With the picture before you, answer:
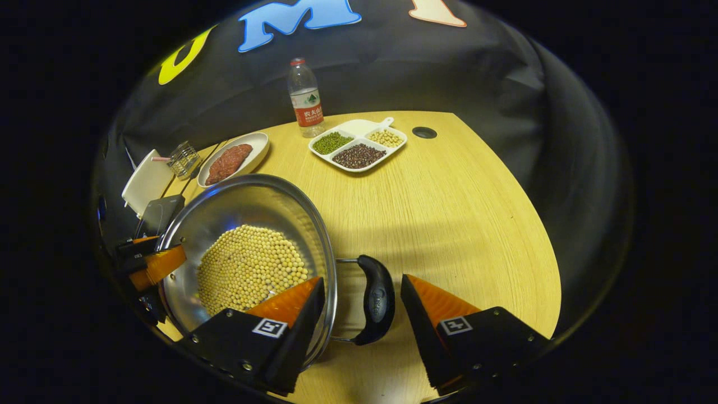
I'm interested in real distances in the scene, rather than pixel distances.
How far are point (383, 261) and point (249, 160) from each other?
15.22 inches

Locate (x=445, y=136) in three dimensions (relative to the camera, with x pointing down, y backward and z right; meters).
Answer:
(-0.170, -0.329, 0.183)

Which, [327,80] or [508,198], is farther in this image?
[327,80]

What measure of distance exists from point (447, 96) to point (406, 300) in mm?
545

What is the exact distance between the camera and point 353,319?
149 millimetres

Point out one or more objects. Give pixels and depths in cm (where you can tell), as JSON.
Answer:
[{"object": "cooktop", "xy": [159, 215]}, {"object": "pot", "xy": [247, 204], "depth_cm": 21.6}]

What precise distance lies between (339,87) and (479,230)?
483 mm

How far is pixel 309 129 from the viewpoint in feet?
1.201

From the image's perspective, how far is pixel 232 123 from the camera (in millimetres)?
425

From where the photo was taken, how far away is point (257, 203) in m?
0.213

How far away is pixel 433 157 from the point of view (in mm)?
286

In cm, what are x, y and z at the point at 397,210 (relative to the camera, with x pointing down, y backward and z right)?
(0.6, -22.7, 4.9)

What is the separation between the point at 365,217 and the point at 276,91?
48.0 cm

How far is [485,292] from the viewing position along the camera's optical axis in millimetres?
138

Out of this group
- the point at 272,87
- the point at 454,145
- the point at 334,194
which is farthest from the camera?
the point at 272,87

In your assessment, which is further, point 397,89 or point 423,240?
point 397,89

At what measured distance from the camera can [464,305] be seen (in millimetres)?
83

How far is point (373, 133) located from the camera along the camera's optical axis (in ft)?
1.088
